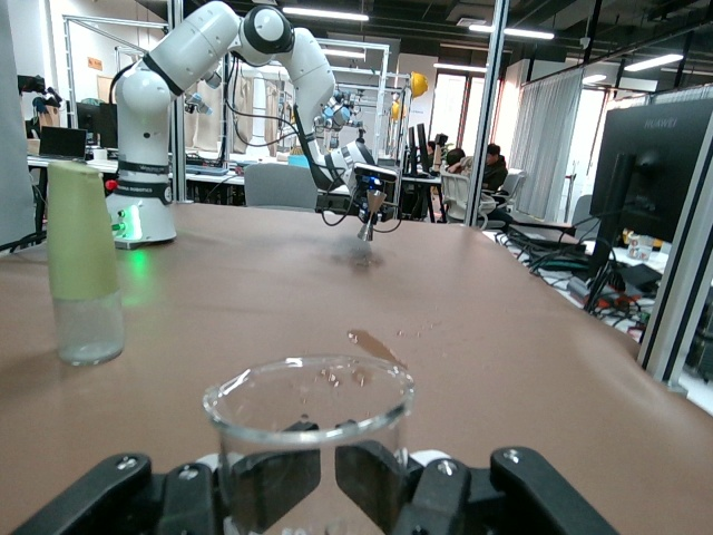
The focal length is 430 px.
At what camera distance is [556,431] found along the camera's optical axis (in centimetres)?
47.7

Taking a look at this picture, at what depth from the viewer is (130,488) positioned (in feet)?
0.317

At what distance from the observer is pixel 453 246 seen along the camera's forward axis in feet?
4.467

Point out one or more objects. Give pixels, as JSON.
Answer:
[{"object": "clear glass beaker", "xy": [308, 429]}]

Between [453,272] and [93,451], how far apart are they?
848 millimetres

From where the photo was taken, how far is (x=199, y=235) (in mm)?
1197

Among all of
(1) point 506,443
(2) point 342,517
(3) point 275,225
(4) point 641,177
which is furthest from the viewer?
(3) point 275,225

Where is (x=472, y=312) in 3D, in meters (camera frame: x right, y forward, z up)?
(0.214, 0.810, -0.082)

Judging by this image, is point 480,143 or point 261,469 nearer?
point 261,469

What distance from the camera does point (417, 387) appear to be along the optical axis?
0.541 meters

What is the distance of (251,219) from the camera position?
149.9cm

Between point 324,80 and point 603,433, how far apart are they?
36.95 inches

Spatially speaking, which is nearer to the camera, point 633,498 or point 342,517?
point 342,517

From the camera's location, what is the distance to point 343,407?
13.7 centimetres

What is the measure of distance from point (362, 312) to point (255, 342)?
0.696ft

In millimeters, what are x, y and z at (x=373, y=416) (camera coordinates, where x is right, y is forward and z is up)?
(4, 130, -44)

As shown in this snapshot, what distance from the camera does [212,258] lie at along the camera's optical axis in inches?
39.49

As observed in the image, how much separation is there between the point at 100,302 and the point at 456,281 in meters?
0.720
